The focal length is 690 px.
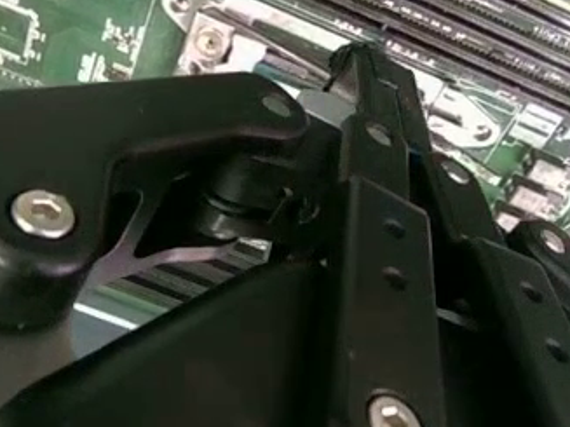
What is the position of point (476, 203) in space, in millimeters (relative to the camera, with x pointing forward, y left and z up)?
(121, -34, 2)

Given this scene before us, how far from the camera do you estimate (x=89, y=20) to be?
197 mm

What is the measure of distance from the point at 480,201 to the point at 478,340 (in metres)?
0.036

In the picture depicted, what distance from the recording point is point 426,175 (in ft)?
0.404

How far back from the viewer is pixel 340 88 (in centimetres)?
15.1

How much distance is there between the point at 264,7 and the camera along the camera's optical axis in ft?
0.607

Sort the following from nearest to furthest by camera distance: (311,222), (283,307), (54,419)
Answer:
(54,419)
(283,307)
(311,222)

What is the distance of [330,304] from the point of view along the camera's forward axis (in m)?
0.081

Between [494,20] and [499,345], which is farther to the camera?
[494,20]

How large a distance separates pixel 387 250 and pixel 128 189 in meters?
0.036

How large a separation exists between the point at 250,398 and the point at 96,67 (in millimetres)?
156

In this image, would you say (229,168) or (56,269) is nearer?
(56,269)

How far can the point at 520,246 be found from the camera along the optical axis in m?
0.120

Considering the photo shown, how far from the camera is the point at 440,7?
0.580 feet

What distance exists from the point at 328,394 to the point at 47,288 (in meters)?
0.030

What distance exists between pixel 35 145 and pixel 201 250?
1.44 inches

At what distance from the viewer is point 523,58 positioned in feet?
0.595

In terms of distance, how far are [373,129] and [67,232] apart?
6.3cm

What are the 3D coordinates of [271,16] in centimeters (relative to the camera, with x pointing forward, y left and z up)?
(18.6, 0.4, 5.4)

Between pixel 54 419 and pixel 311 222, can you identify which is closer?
pixel 54 419

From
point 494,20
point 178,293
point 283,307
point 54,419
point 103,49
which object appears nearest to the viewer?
point 54,419

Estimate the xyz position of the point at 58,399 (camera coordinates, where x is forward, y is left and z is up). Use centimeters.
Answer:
(6.4, 2.0, -1.6)

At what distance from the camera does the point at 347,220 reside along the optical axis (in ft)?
0.302
